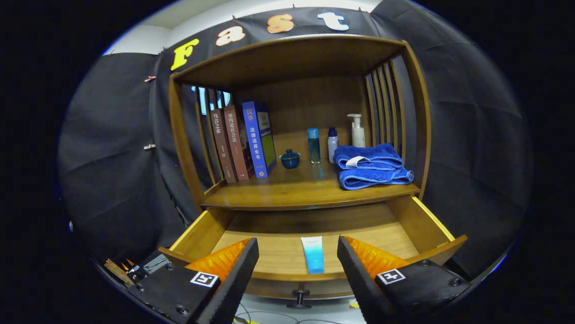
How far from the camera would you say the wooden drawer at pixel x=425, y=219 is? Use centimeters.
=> Around 21.6 centimeters
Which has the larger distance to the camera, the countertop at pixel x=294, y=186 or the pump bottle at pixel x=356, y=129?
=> The pump bottle
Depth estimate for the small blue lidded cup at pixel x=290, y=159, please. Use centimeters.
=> Around 55.0 centimeters
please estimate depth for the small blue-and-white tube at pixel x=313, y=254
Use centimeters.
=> Around 29.4 centimeters
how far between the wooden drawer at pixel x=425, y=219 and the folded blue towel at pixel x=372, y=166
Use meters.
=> Around 0.183 meters
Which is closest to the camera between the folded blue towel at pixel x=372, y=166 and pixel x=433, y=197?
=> The folded blue towel at pixel x=372, y=166
